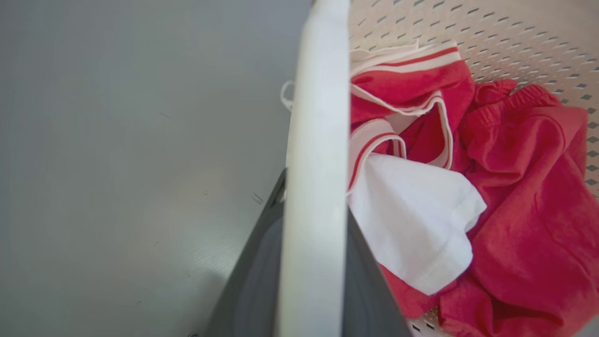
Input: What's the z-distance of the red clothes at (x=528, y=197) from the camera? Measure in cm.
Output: 13.3
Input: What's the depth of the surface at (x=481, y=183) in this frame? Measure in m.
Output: 0.144
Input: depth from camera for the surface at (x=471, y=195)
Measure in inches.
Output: 5.3
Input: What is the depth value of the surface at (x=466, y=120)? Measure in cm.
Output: 15.8
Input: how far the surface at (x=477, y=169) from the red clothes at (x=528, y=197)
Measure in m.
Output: 0.031
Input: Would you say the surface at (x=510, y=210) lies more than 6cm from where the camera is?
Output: yes
